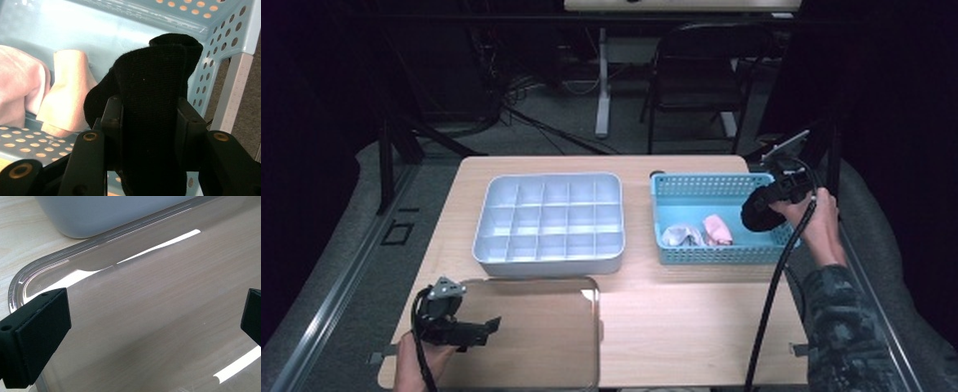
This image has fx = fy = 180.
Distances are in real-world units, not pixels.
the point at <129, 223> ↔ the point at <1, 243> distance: 127 millimeters.
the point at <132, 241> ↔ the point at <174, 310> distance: 83 millimeters.
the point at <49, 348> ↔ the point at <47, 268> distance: 114 millimeters.
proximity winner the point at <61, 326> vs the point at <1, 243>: The point at <61, 326>.
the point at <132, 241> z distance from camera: 182 millimeters.
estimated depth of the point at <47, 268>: 171 millimeters.
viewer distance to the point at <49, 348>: 76 millimeters.
